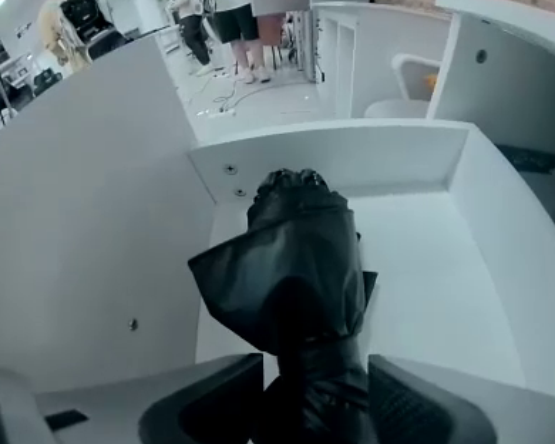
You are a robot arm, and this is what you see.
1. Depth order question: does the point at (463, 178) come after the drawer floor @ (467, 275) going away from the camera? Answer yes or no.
yes
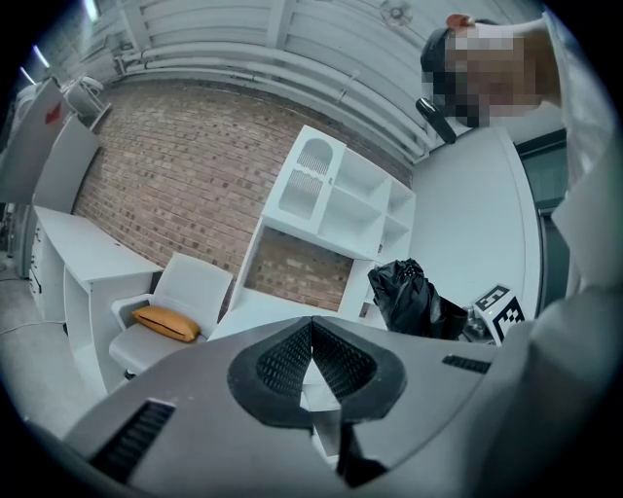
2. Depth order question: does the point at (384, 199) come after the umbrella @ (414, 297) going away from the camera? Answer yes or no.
yes
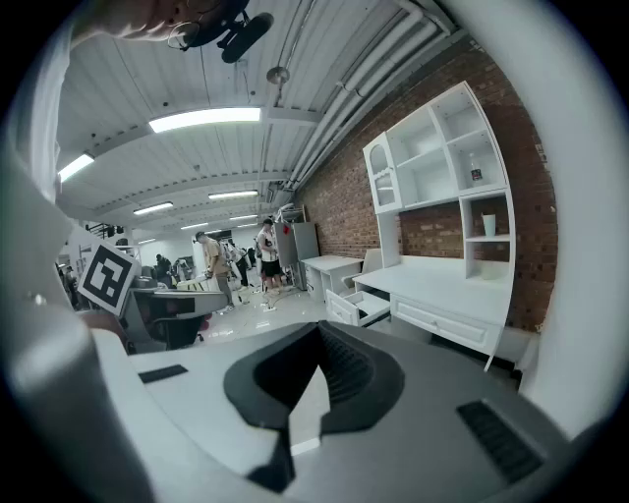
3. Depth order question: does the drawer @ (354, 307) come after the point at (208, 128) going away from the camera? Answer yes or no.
no
